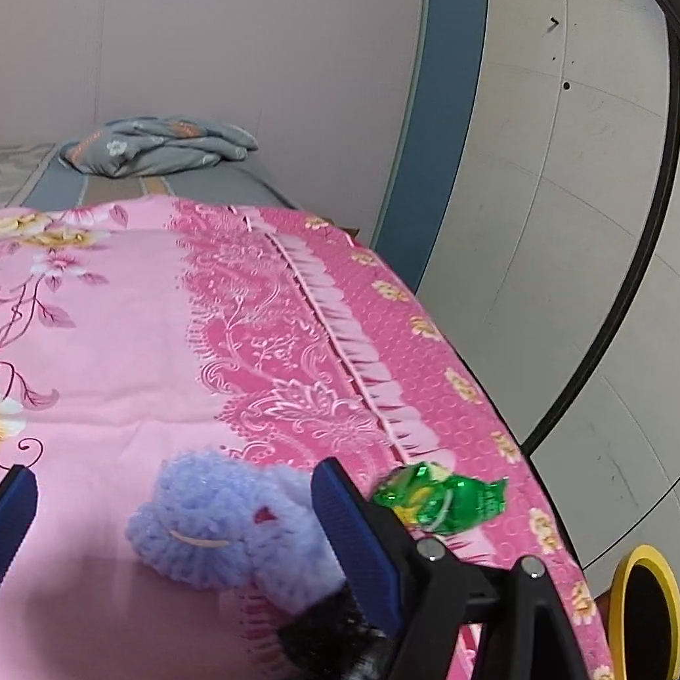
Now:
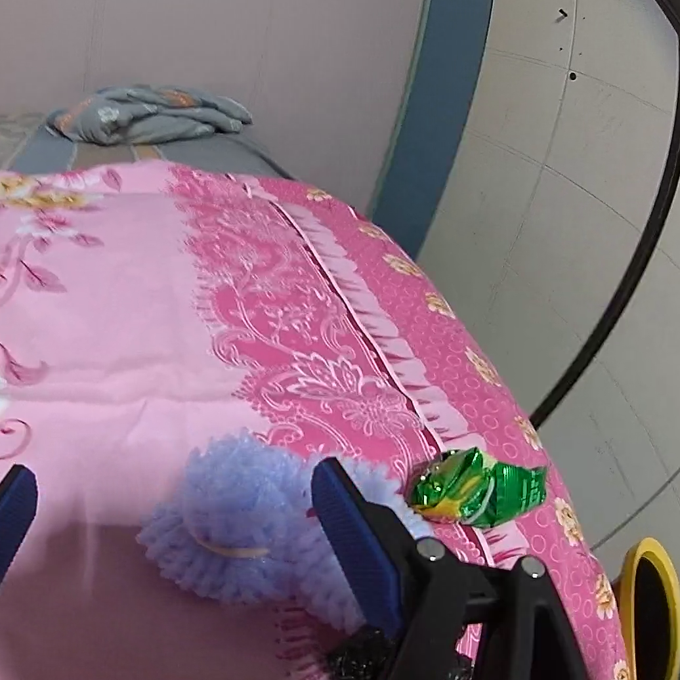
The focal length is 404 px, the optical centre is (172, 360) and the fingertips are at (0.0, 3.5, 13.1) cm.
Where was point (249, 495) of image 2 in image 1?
[207, 496]
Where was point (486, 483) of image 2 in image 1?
[440, 494]
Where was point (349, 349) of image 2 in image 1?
[327, 375]
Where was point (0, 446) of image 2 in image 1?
[18, 459]
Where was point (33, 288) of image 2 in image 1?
[46, 324]
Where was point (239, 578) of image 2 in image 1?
[205, 564]
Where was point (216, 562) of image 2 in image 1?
[185, 549]
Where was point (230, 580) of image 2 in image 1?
[198, 566]
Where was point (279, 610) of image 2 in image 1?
[244, 597]
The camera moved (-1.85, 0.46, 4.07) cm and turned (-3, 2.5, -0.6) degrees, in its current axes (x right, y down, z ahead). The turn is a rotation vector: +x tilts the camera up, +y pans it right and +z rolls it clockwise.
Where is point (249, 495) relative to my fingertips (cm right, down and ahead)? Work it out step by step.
In image 1: (207, 496)
Lens distortion: small
With the camera's turn undone = (207, 496) rotated by (3, -2.5, 0.6) degrees = (188, 473)
Disparity in x = 188 - 249 = -61 px
Pixels from centre = 188 - 172 = 16 px
Depth = (focal length × move right - pixels from centre × move ahead) / disparity = (404 × (-1.85) - 16 × 4.07) / (-61) = (-747.4 - 65.12) / (-61) = -812.52 / (-61) = 13.3 cm
Right of the camera ≈ 2.7 cm
Down from the camera ≈ 4.7 cm
Offset = (right, down, depth) - fingertips = (2.7, 4.7, 13.3) - (0.0, 3.5, 13.1) = (2.7, 1.2, 0.2) cm
Between the fingers? maybe
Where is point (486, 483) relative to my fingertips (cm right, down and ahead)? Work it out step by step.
In image 1: (440, 494)
Lens distortion: too large to triangulate
Estimated depth ≈ 15.7 cm
Right of the camera ≈ 16.4 cm
Down from the camera ≈ 6.4 cm
Offset = (right, down, depth) - fingertips = (16.4, 6.4, 15.7) - (0.0, 3.5, 13.1) = (16.4, 2.9, 2.6) cm
Between the fingers? no
